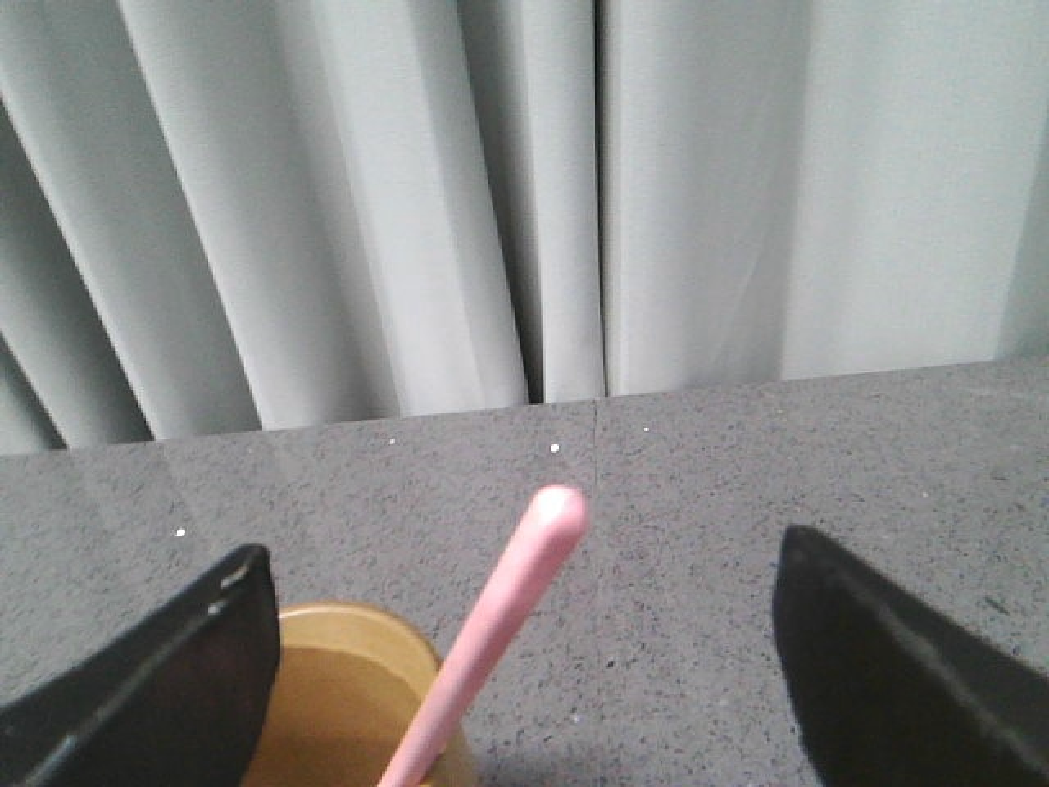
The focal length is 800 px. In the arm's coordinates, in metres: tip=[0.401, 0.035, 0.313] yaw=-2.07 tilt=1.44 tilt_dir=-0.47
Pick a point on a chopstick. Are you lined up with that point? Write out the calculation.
Chopstick: at (494, 630)
Where the gripper would land if lowered vertically: (539, 596)
Error right in the picture ≈ -0.011 m
Error up in the picture ≈ 0.011 m (measured parallel to the ground, though from here the point appears below the landing spot)
Picture right, in the arm's axes = (cos(yaw), sin(yaw)) = (cos(-2.07), sin(-2.07)) = (-0.479, -0.878)
Picture up, in the arm's axes = (-sin(yaw), cos(yaw)) = (0.878, -0.479)
Move = error right × picture right + error up × picture up = -0.011 × (-0.479, -0.878) + 0.011 × (0.878, -0.479) = (0.015, 0.004) m
New position = tip + move = (0.401, 0.035) + (0.015, 0.004) = (0.416, 0.039) m
Length of the move = √(0.015² + 0.004²) = 0.016 m
Lined up (within 0.02 m)? 0.016 < 0.02, so yes
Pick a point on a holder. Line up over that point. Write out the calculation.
Holder: at (346, 697)
Where the gripper would land if lowered vertically: (539, 596)
Error right in the picture ≈ -0.072 m
Error up in the picture ≈ 0.069 m (measured parallel to the ground, though from here the point appears below the landing spot)
Picture right, in the arm's axes = (cos(yaw), sin(yaw)) = (cos(-2.07), sin(-2.07)) = (-0.479, -0.878)
Picture up, in the arm's axes = (-sin(yaw), cos(yaw)) = (0.878, -0.479)
Move = error right × picture right + error up × picture up = -0.072 × (-0.479, -0.878) + 0.069 × (0.878, -0.479) = (0.095, 0.030) m
New position = tip + move = (0.401, 0.035) + (0.095, 0.030) = (0.496, 0.065) m
Length of the move = √(0.095² + 0.030²) = 0.100 m
Lined up before moving (within 0.02 m)? 0.100 ≥ 0.02, so no
